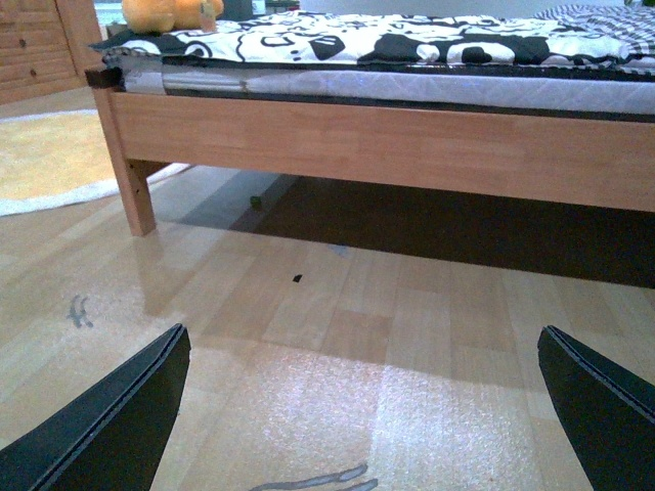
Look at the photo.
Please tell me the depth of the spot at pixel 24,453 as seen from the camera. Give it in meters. Depth: 0.062m.
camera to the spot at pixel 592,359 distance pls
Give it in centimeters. Roughly 8.5cm from the viewpoint.
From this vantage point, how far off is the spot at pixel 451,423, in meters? About 0.672m from the camera.
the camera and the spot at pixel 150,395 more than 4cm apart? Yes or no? Yes.
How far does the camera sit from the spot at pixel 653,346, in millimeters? Looks like 812mm.
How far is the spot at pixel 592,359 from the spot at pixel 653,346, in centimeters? My estimate is 95.7cm.
